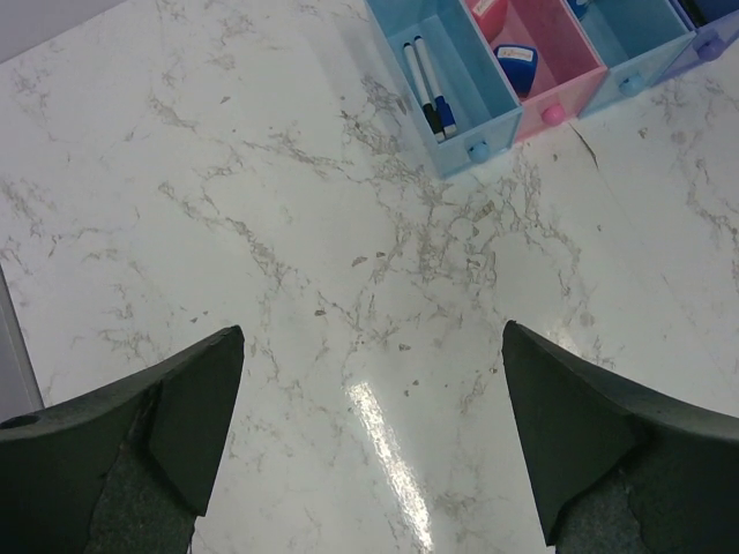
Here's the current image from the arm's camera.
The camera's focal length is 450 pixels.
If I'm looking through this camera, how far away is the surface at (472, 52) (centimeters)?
About 40.9 cm
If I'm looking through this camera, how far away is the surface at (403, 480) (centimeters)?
About 40.0 cm
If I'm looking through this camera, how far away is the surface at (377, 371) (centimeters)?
About 41.7 cm
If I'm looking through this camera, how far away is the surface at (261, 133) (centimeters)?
About 46.6 cm
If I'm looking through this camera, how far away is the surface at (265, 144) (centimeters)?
About 46.4 cm
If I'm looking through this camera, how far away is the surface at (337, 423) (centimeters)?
About 41.4 cm
